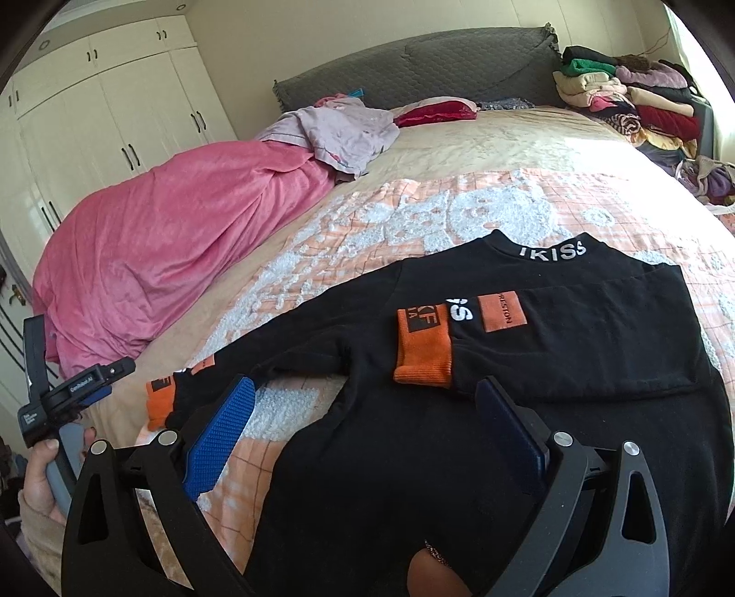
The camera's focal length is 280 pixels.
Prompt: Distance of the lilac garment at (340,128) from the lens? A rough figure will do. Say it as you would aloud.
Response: thirty-four inches

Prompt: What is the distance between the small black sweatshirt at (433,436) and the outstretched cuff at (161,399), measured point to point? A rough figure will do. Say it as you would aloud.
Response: thirteen inches

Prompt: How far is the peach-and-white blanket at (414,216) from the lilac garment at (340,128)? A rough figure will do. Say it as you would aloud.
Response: twenty-five inches

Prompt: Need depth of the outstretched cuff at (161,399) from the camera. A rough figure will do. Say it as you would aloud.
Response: eleven inches

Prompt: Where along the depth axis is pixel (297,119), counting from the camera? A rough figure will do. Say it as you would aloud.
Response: thirty inches

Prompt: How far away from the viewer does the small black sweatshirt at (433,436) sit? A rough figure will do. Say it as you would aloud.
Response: seven inches

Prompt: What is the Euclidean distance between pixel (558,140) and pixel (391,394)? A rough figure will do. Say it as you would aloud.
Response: thirty-seven inches

